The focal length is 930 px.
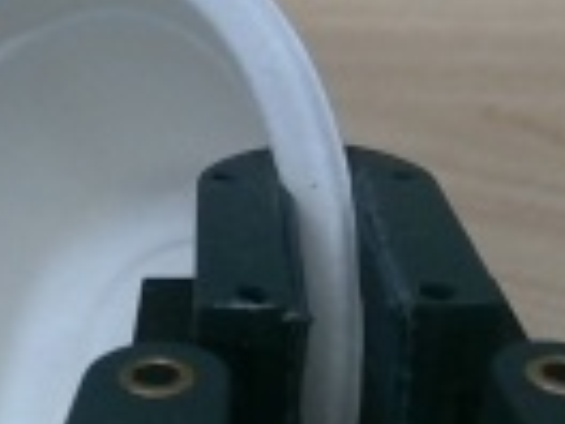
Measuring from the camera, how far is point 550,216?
0.616 feet

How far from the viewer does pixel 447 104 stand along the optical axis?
0.208m

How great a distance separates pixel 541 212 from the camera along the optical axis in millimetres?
188

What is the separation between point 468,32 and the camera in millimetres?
218

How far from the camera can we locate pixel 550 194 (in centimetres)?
19.0
